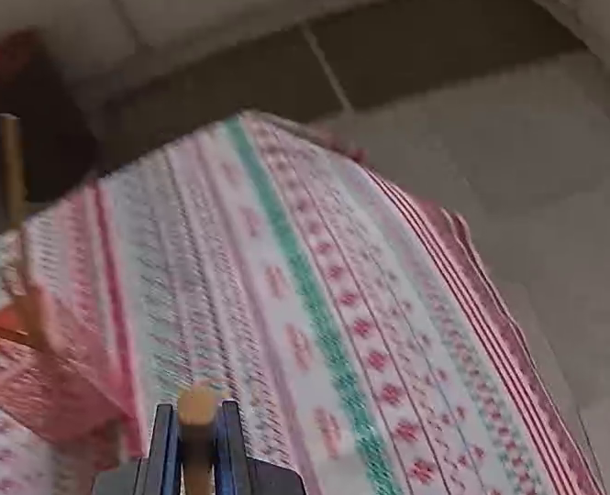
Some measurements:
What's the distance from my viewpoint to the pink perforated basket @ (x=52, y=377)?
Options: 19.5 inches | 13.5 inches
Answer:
13.5 inches
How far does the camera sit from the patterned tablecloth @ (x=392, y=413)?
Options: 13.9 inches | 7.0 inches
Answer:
13.9 inches
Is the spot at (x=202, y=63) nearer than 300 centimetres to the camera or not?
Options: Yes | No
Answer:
Yes
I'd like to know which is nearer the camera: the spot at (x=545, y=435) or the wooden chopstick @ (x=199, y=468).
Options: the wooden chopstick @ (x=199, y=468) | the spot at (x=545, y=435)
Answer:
the wooden chopstick @ (x=199, y=468)
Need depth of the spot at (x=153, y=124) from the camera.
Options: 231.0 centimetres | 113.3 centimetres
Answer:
113.3 centimetres
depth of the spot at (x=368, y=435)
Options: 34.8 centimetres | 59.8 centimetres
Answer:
34.8 centimetres
